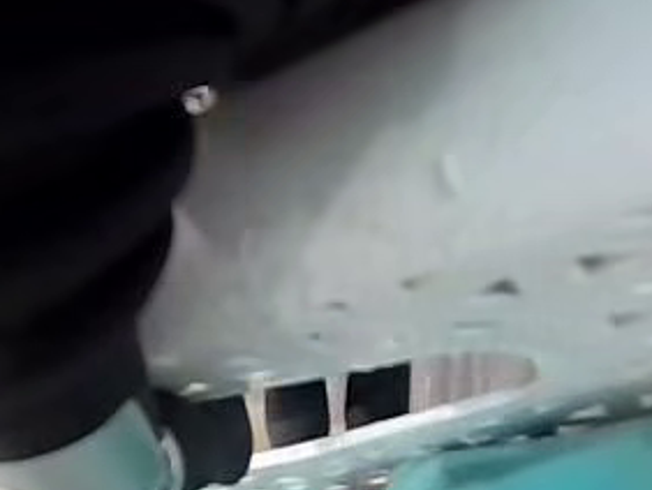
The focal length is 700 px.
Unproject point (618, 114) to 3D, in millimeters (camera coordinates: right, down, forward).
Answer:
(23, -10, 55)

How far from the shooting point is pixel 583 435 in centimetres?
10.4

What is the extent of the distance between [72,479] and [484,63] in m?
0.063

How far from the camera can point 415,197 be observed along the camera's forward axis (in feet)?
0.209

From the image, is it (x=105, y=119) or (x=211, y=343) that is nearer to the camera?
(x=105, y=119)

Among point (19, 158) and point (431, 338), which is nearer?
point (19, 158)

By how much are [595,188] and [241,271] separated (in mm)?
36

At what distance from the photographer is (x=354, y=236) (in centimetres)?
6.8

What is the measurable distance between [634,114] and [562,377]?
0.172 feet

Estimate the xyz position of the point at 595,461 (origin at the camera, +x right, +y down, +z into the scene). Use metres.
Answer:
(0.040, 0.032, 0.098)

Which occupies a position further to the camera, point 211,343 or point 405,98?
point 211,343

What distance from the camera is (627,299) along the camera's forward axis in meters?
0.074

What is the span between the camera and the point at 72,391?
0.221 feet

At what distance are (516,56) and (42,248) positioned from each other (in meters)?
0.039

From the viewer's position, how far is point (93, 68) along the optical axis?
0.157ft

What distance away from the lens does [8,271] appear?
5.4 cm

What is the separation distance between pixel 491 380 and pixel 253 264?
2.08 inches

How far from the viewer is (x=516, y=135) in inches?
2.29

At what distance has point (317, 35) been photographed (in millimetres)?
62

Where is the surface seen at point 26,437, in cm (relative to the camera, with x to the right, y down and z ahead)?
(-3.0, 1.9, 7.0)
